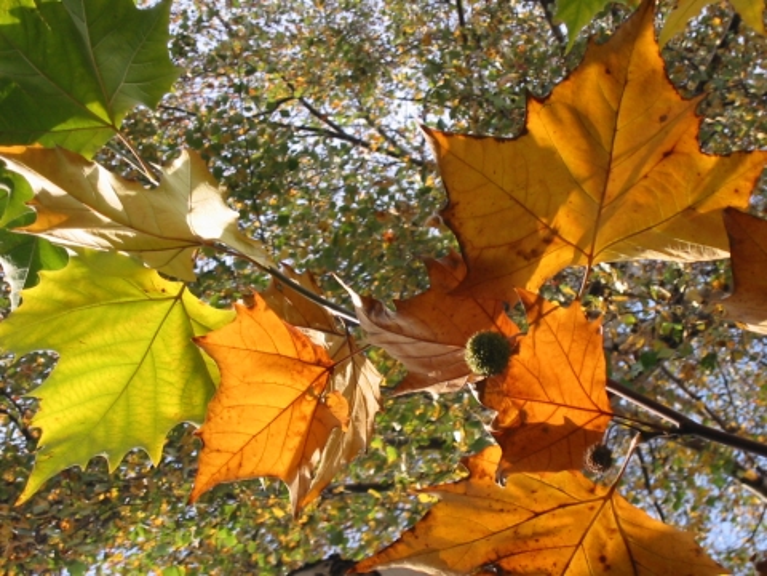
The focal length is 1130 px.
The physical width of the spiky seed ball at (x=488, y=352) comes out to 1 inch.
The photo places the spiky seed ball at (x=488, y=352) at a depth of 25 inches.
